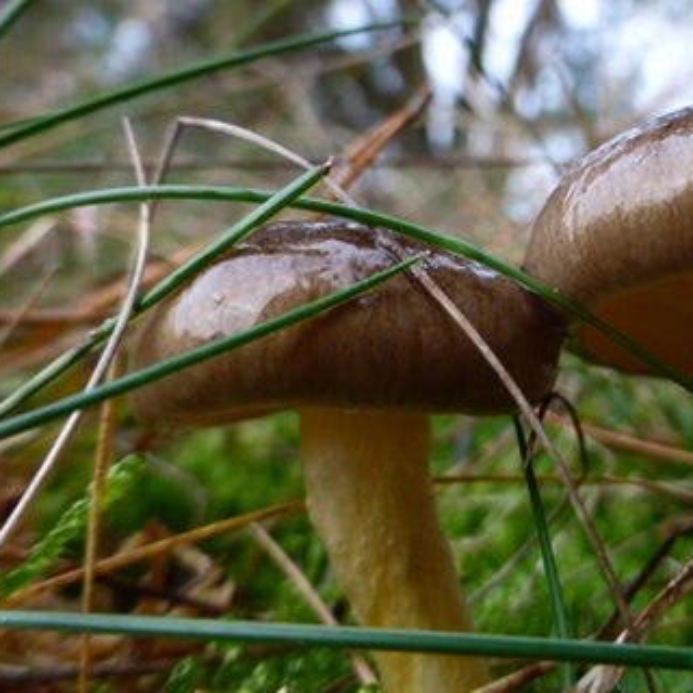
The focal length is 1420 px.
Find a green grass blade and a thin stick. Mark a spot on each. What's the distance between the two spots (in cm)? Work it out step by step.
Green grass blade: pixel (159, 293), depth ≈ 12.6 cm
Thin stick: pixel (538, 432), depth ≈ 12.9 cm
Offset across the image ≈ 3.6 cm
Depth offset = 12.9 - 12.6 = 0.3 cm
Total distance = sqrt(offset across the image^2 + depth offset^2) = sqrt(3.6^2 + 0.3^2) = 3.6 cm
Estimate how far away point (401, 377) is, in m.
0.13
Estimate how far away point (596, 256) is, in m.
0.13
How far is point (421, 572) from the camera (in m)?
0.15
